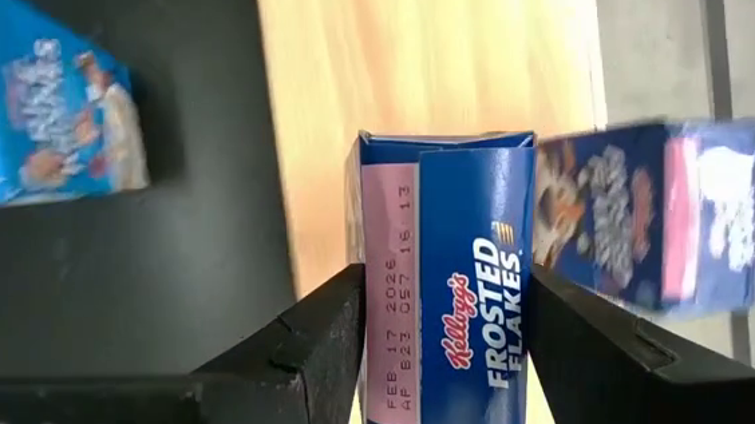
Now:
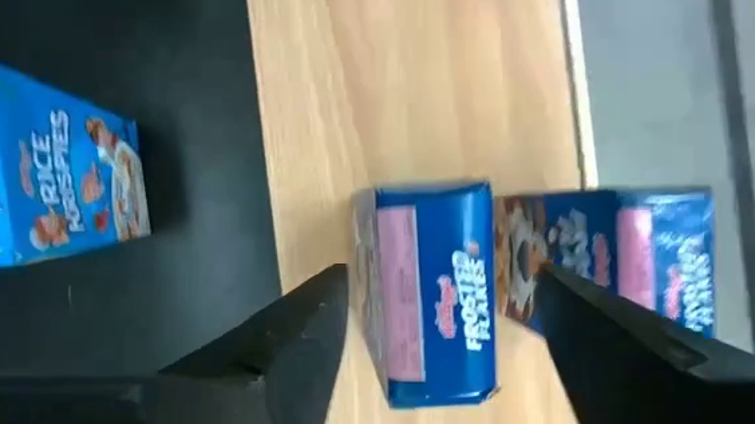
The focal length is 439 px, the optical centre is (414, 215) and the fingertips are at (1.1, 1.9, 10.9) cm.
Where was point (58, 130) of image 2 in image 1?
[43, 60]
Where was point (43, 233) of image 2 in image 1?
[33, 173]
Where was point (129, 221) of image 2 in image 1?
[124, 170]
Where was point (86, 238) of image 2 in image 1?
[80, 183]
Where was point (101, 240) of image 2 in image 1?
[95, 186]
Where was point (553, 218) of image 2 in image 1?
[584, 159]
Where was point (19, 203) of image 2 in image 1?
[8, 134]
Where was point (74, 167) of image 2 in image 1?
[64, 104]
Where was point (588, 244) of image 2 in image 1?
[627, 180]
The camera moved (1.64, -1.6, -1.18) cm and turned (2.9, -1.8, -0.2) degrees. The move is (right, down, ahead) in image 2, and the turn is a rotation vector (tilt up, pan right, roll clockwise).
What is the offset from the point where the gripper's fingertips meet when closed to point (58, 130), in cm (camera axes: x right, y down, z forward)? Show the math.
In image 1: (43, 60)
Lens distortion: small
Without the rotation = (43, 60) rotated by (-2.9, 1.8, 0.2) degrees = (72, 87)
Disparity in y = 87 - 130 = -43 px
Pixels from centre = 87 - 215 = -128 px
Depth = (focal length * move down - pixels from centre * move ahead) / disparity = (439 * (-1.6) - (-128) * (-1.18)) / (-43) = (-702.4 - 151.04) / (-43) = -853.44 / (-43) = 19.8 cm
Right of the camera: about -16.3 cm
Down from the camera: about -3.9 cm
Offset = (right, down, depth) - fingertips = (-16.3, -3.9, 19.8) - (1.1, 1.9, 10.9) = (-17.4, -5.8, 8.9) cm
Between the fingers? no
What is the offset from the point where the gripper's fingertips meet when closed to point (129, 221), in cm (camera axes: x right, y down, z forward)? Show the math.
In image 1: (124, 170)
Lens distortion: small
Without the rotation = (124, 170) rotated by (-2.9, 1.8, 0.2) degrees = (145, 192)
Disparity in y = 192 - 221 = -29 px
Pixels from centre = 192 - 215 = -23 px
Depth = (focal length * move down - pixels from centre * move ahead) / disparity = (439 * (-1.6) - (-23) * (-1.18)) / (-29) = (-702.4 - 27.14) / (-29) = -729.54 / (-29) = 25.2 cm
Right of the camera: about -16.6 cm
Down from the camera: about 0.3 cm
Offset = (right, down, depth) - fingertips = (-16.6, 0.3, 25.2) - (1.1, 1.9, 10.9) = (-17.7, -1.6, 14.3) cm
Between the fingers? no
